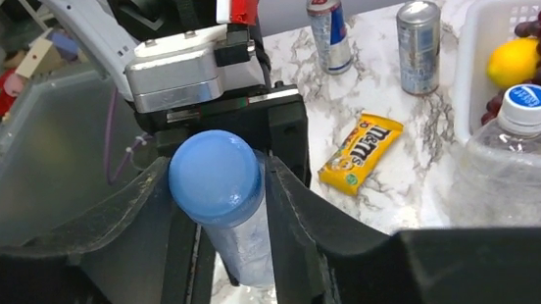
the on-screen vertical direction for getting the plain blue cap at pixel (215, 176) to the blue-and-white cap at pixel (523, 98) is up
Toward the blue-and-white cap at pixel (523, 98), the colourless bottle at pixel (507, 161) must move in the image in this vertical direction: up.
With respect to the plain blue cap at pixel (215, 176), the blue-and-white cap at pixel (523, 98) is positioned to the right in the frame.
Moving the plain blue cap at pixel (215, 176) over to the colourless bottle at pixel (507, 161) requires a horizontal shift in the frame to the right.
